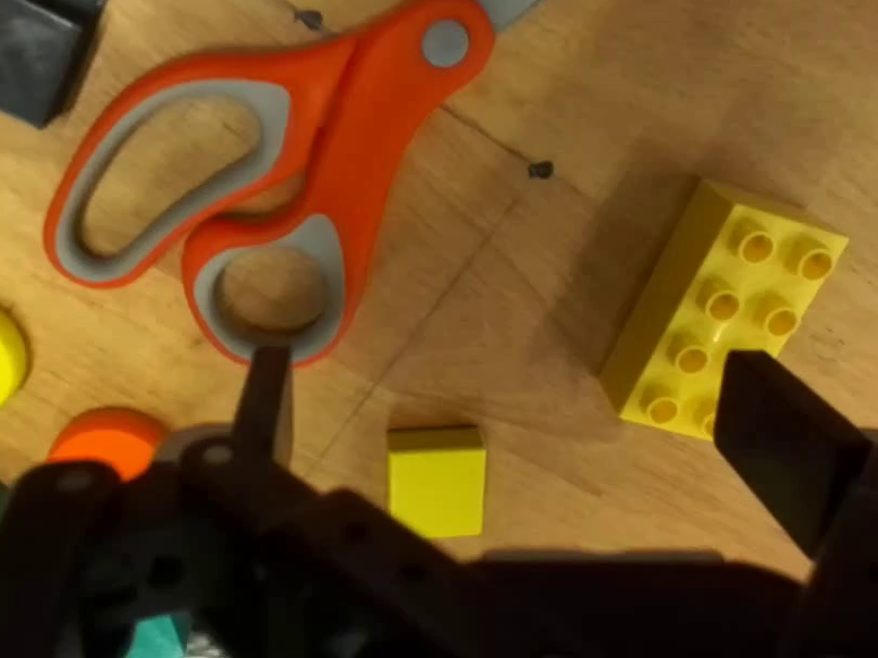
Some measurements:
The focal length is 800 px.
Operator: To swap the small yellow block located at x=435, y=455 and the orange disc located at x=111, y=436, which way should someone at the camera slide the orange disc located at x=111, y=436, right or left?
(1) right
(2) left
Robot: (1)
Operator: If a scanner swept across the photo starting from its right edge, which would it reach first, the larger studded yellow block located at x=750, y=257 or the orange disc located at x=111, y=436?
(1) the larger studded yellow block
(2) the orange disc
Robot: (1)
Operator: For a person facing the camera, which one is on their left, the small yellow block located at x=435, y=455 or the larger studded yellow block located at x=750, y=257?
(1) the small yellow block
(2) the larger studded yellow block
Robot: (2)
